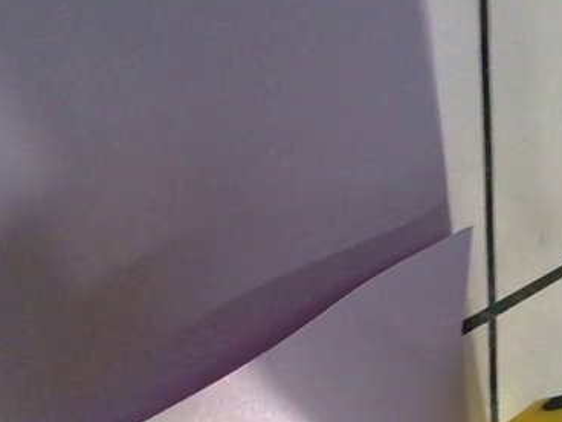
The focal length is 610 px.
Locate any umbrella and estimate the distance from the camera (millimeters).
umbrella not visible
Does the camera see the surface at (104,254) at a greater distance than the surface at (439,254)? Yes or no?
no
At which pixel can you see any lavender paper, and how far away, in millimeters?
(185,161), 96 millimetres
